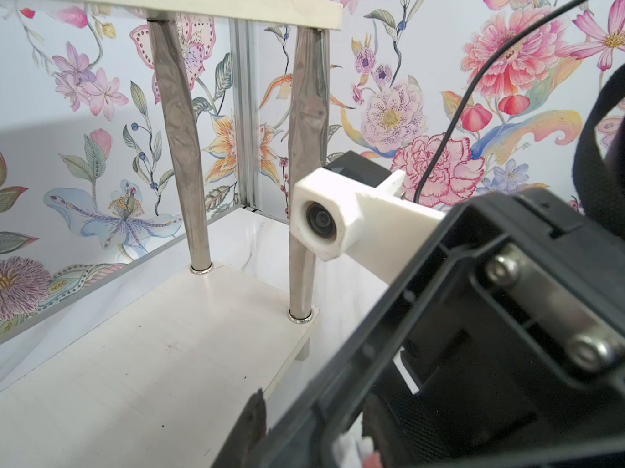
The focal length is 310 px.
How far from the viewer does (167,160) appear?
1.951 feet

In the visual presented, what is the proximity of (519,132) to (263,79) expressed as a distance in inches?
19.23

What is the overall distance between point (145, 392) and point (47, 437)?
7.0cm

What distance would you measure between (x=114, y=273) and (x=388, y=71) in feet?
1.889

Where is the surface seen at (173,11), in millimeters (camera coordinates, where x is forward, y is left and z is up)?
(117, 52, 78)

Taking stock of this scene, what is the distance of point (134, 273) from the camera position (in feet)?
1.677

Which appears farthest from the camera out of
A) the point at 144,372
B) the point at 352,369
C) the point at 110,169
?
the point at 110,169

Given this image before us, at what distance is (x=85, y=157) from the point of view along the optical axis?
472 mm

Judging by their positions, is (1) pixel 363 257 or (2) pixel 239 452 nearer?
(2) pixel 239 452

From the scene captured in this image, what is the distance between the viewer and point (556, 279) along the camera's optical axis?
6.6cm

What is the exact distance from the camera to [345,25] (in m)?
0.537

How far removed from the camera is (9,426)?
246 mm

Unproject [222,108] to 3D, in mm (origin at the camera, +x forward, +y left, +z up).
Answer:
(661, 191, 250)

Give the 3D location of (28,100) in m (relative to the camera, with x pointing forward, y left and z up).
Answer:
(0.396, 0.361, 0.159)

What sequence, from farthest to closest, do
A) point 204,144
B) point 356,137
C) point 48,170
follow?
point 204,144, point 356,137, point 48,170

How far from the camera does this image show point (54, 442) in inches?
9.39

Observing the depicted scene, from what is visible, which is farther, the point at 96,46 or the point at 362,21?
the point at 362,21

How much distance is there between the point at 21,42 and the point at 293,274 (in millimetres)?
420

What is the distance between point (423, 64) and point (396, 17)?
81 mm

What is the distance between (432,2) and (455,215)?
527mm

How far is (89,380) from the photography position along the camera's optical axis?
282mm

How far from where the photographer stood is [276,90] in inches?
25.66

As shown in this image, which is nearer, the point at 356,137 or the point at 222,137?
the point at 356,137
